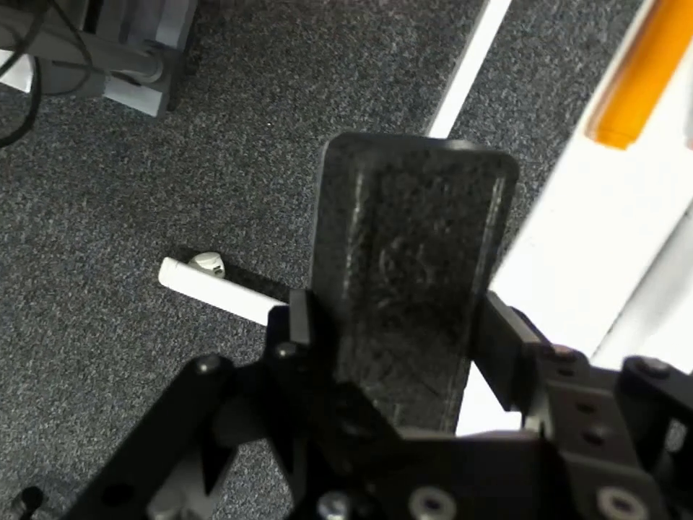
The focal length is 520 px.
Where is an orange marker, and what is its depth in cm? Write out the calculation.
Position in the image: (678, 24)
Opposite edges: (626, 55), (669, 79)
Span in the image = sqrt((669 - 626)**2 + (79 - 55)**2) = 49 px
True span ~ 1.9 cm
Distance from the camera = focal length * true span / span in the image = 520 * 1.9 / 49 = 20.2 cm
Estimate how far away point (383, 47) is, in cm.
87.8
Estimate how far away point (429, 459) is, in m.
0.088
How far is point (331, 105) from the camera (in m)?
0.913
